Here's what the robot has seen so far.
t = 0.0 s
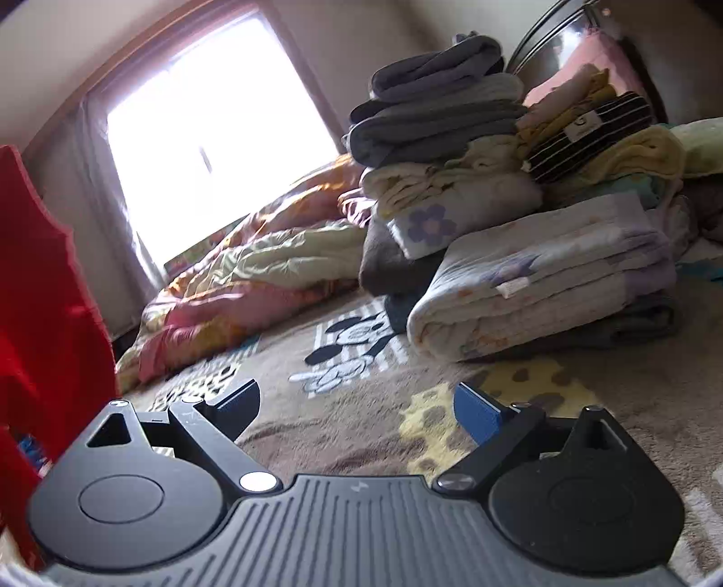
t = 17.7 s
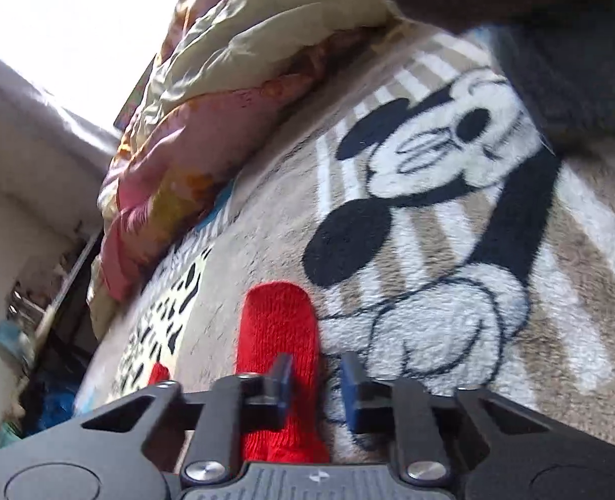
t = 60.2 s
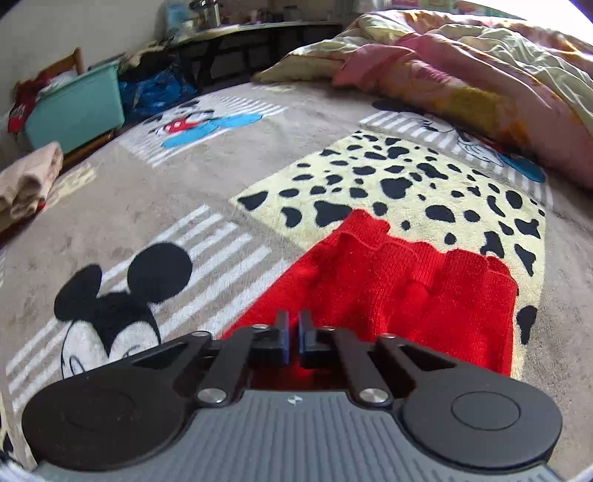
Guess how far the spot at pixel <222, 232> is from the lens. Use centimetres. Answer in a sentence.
The distance between the lens and the spot at pixel <222, 232> is 24.4 cm.
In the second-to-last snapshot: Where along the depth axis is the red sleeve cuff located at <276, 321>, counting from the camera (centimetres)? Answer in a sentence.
Relative to the camera, the red sleeve cuff located at <276, 321> sits at a depth of 14.9 cm.
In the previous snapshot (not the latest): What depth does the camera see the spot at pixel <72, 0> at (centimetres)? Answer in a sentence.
The depth at the spot at pixel <72, 0> is 118.4 cm.
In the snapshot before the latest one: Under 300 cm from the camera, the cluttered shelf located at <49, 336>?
Yes
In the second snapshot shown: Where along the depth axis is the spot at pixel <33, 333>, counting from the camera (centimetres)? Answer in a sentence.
The camera is separated from the spot at pixel <33, 333> by 140.2 cm.
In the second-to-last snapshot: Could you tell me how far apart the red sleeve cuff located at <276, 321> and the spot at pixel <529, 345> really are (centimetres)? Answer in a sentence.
The Euclidean distance from the red sleeve cuff located at <276, 321> to the spot at pixel <529, 345> measures 9.5 cm.
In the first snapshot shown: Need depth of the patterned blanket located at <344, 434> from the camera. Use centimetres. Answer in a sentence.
The distance between the lens and the patterned blanket located at <344, 434> is 29.2 cm.
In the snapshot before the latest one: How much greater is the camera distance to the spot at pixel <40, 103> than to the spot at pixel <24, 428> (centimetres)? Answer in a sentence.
Relative to the spot at pixel <24, 428>, the spot at pixel <40, 103> is further back by 26.2 cm.
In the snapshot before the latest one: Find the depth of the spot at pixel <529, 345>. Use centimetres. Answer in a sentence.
The depth at the spot at pixel <529, 345> is 8.9 cm.
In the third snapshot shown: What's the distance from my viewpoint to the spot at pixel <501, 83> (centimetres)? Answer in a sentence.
Looking through the camera, the spot at pixel <501, 83> is about 32.6 cm away.
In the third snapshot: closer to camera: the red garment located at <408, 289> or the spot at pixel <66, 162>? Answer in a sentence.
For the red garment located at <408, 289> versus the spot at pixel <66, 162>, closer to the camera is the red garment located at <408, 289>.
